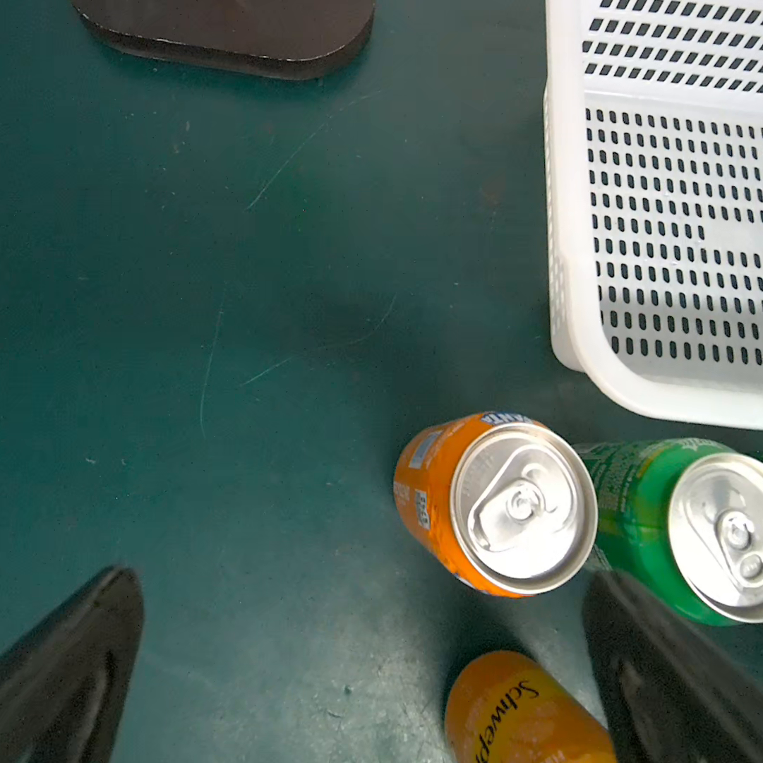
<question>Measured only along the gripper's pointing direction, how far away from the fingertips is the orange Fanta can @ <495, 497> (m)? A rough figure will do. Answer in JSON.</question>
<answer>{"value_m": 0.06}</answer>
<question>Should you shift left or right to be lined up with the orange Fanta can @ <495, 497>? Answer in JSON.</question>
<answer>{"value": "right"}</answer>
